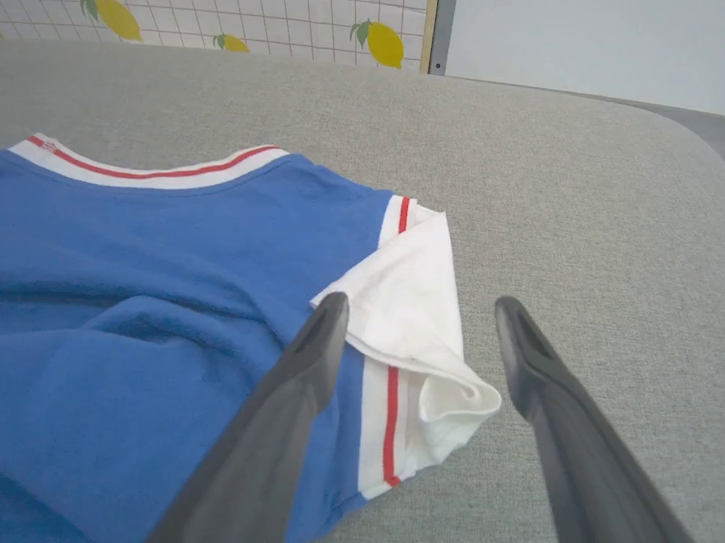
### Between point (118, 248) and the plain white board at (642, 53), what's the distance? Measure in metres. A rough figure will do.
1.21 metres

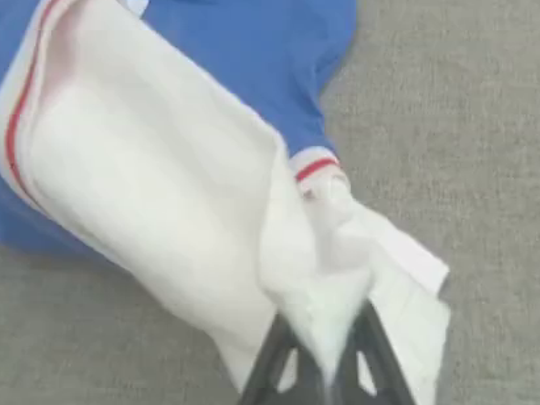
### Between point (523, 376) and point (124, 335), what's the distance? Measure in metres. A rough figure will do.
0.11 metres

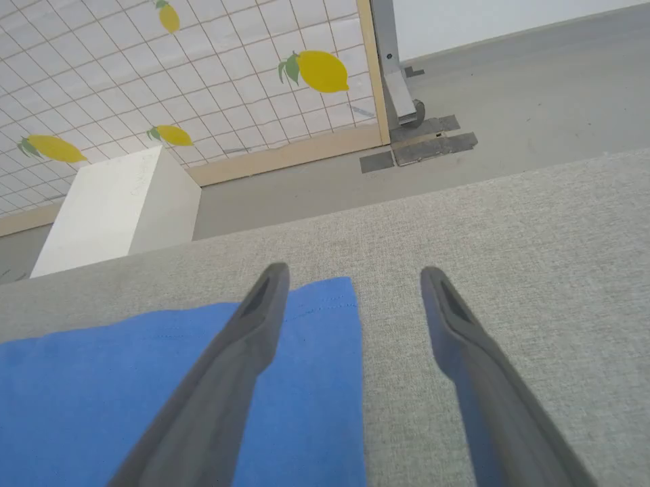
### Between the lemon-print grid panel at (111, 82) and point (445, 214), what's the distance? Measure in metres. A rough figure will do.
0.65 metres

